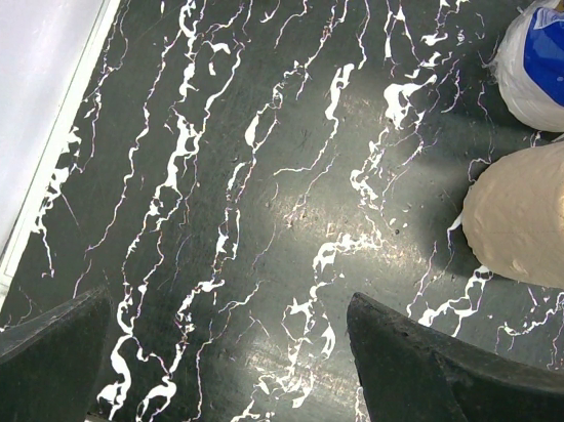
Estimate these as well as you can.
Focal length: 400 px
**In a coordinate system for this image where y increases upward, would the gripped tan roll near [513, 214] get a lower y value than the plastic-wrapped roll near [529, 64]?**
Yes.

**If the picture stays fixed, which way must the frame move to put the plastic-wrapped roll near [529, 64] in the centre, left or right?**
Right.

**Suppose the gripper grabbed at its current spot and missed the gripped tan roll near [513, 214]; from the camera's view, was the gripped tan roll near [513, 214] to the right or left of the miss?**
Right.

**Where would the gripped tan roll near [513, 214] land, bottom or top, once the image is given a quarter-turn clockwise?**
Bottom.

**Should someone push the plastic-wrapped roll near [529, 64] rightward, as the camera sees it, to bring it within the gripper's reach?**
No.

